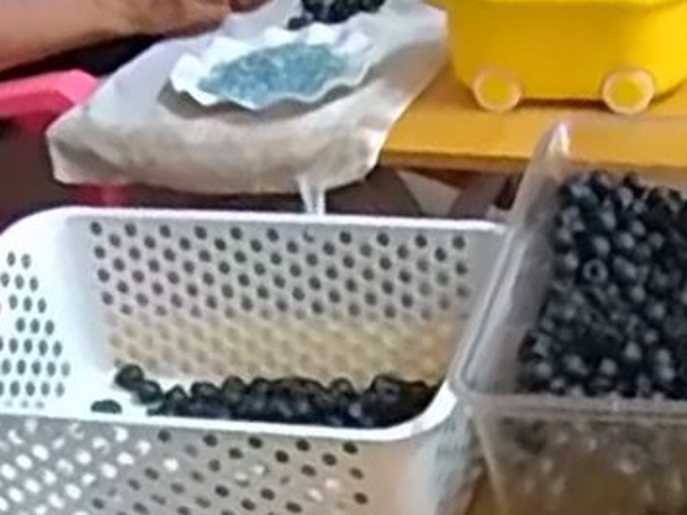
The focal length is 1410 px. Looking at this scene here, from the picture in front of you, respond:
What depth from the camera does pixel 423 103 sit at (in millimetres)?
1238

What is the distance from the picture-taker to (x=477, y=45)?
3.941 ft

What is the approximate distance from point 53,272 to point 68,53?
2.018 ft

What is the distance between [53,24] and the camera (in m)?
1.431

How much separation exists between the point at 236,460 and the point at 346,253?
198mm

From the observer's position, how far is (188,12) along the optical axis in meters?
1.438

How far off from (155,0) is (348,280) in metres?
0.695

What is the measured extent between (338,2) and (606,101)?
42.0cm

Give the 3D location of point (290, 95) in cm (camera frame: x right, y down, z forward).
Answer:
(-4.5, -14.0, 123.2)

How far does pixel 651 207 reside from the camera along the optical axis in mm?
792

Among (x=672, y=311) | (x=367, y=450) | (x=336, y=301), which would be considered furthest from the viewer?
(x=336, y=301)

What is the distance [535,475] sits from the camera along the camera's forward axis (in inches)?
24.24

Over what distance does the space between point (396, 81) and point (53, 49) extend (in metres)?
0.378

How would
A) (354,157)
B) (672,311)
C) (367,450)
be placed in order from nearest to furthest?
1. (367,450)
2. (672,311)
3. (354,157)

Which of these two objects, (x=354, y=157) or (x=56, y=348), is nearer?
(x=56, y=348)

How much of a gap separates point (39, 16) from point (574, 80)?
56.7 centimetres

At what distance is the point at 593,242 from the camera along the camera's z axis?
77.7 centimetres

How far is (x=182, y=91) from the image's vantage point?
1267 millimetres

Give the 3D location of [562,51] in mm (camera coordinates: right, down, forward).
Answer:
(183, -173, 1173)

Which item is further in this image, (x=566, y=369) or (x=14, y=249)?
(x=14, y=249)

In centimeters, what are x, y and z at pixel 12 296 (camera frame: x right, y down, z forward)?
(-19.0, 2.3, 83.6)

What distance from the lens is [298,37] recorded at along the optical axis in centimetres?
136.7
